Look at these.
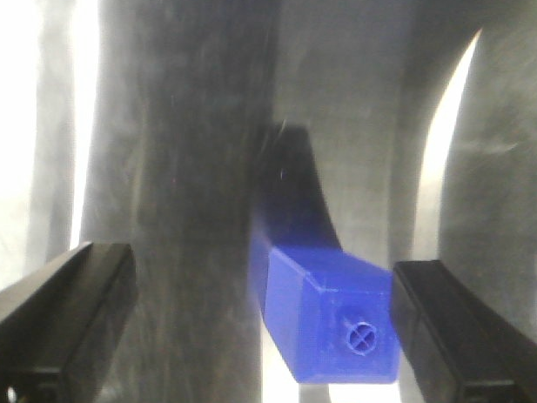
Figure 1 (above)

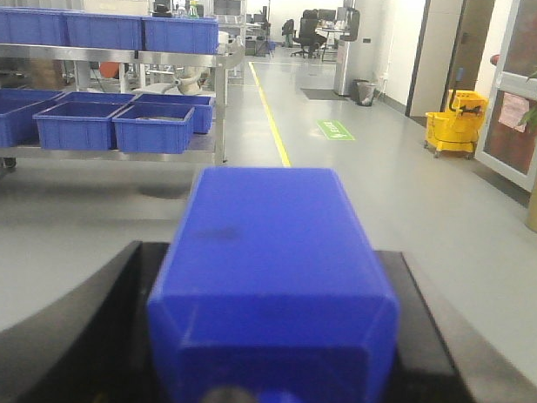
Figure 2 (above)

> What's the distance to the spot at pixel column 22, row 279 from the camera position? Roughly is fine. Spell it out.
One hundred seventy-three centimetres
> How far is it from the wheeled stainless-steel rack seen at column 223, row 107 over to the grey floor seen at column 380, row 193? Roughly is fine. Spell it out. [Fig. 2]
One hundred twenty-two centimetres
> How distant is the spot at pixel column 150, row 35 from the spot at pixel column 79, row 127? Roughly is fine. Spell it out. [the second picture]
Fifty-four centimetres
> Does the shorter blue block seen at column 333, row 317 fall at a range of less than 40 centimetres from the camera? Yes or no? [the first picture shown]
Yes
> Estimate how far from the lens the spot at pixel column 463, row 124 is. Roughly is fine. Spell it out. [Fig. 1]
Twenty-six centimetres
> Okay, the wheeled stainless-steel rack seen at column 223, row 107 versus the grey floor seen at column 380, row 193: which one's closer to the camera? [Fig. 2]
The wheeled stainless-steel rack
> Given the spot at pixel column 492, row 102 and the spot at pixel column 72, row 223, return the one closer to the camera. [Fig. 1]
The spot at pixel column 72, row 223
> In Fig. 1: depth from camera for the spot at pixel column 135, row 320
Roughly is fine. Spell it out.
Twenty-three centimetres
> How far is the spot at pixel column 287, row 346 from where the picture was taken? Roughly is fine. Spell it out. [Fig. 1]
Nineteen centimetres
